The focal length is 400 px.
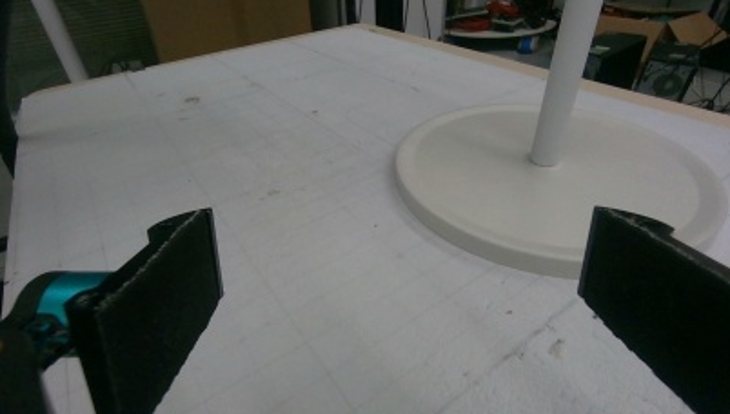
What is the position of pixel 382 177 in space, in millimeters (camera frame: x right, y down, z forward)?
(13, -22, 293)

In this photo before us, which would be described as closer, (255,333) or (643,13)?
(255,333)

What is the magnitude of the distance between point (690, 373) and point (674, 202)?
0.687 feet

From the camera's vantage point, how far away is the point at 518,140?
0.30 m

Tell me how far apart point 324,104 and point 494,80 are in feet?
0.65

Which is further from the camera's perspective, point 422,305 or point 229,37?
point 229,37

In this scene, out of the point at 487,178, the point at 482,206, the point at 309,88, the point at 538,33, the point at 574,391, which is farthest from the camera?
the point at 538,33

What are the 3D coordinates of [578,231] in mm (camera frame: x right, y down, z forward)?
(116, 13, 216)

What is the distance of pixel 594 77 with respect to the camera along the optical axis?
4.973 ft

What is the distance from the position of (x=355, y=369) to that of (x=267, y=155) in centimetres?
21.4

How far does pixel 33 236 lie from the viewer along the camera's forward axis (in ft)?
0.83

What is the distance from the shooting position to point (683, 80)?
1492mm

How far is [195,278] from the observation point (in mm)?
81

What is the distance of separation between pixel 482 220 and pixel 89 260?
0.23m

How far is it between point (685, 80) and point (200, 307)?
1.93 metres

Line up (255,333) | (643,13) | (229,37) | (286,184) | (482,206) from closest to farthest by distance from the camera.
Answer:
(255,333) < (482,206) < (286,184) < (229,37) < (643,13)

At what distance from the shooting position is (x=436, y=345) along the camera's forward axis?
0.17 m

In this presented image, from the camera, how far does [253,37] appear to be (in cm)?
165.3

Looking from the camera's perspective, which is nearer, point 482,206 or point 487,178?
point 482,206

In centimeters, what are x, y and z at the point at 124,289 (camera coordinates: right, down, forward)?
(-3.7, 1.3, 6.0)

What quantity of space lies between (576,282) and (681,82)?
1.77 meters

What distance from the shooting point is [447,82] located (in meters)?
0.46

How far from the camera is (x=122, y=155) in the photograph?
1.134 ft
